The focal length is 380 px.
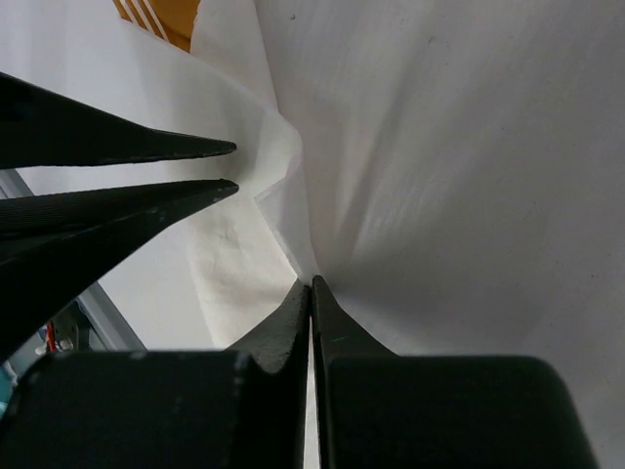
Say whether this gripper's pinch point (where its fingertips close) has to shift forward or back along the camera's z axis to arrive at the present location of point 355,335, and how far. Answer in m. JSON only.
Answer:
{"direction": "back", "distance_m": 0.061}

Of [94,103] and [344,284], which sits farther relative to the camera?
[94,103]

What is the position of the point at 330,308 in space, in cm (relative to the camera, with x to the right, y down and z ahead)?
(0.5, 2.1, 10.9)

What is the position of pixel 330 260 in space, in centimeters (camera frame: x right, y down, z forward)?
(0.7, 1.0, 15.0)

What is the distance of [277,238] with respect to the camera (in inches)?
6.09

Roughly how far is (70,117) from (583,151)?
0.119 m

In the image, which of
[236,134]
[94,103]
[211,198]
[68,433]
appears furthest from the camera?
[94,103]

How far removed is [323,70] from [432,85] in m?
0.042

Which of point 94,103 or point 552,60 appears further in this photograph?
point 94,103

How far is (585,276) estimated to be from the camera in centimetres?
9.7

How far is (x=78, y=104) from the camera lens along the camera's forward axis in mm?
84

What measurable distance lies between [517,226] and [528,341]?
3.4cm

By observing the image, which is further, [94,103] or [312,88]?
[94,103]

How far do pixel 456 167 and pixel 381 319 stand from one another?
6.1 cm

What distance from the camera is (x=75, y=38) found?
10.20 inches

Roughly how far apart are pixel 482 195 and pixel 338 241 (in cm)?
5.6

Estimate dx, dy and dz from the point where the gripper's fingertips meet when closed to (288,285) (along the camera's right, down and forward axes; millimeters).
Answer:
(-9, 4, 10)

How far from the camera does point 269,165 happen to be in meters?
0.154

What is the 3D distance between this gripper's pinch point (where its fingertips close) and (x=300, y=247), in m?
0.013

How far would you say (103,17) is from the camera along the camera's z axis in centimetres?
23.0

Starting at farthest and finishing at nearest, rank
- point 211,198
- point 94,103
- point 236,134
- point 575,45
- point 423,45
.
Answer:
point 94,103
point 236,134
point 211,198
point 423,45
point 575,45

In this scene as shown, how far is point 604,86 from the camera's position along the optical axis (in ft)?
0.285

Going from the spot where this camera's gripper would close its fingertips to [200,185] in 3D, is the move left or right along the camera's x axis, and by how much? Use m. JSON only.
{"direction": "left", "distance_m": 0.037}

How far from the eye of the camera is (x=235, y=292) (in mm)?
181

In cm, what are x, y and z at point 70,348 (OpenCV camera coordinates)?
(-23.2, 10.8, 36.4)

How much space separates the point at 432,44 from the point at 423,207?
48 millimetres

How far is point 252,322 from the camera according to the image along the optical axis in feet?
0.589
